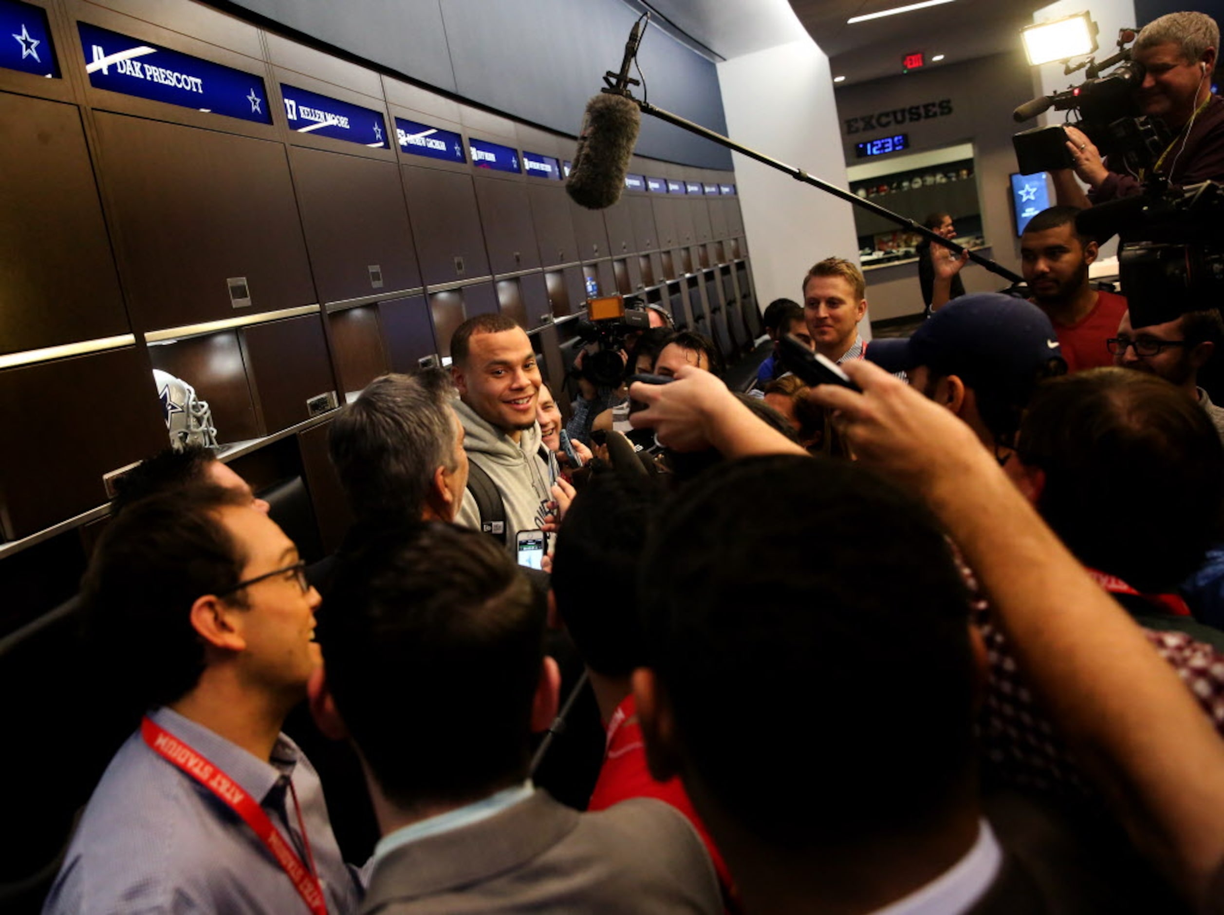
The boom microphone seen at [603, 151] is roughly 0.1 m across.
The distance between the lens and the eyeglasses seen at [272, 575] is 1.6 m.
